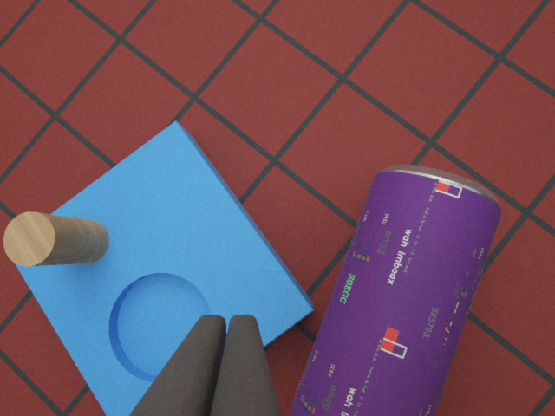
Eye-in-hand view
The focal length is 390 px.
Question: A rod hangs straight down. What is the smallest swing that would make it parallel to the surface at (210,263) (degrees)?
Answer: 90

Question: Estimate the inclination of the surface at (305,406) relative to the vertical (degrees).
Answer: 31

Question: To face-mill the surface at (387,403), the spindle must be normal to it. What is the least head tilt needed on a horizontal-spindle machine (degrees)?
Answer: 87

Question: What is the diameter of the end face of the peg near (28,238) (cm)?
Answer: 2.1

